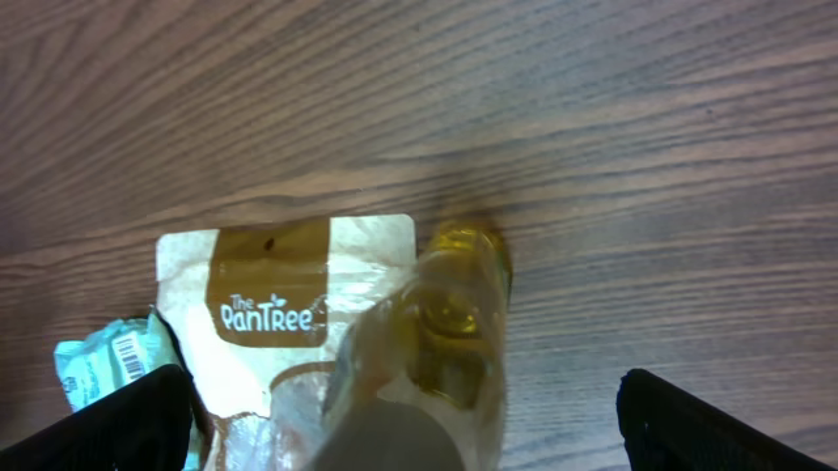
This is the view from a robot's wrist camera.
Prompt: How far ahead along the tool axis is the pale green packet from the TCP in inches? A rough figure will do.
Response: 5

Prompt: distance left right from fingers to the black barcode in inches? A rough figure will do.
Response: 7 left

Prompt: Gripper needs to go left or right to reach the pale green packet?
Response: left

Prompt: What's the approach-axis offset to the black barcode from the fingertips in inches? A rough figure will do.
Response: 5

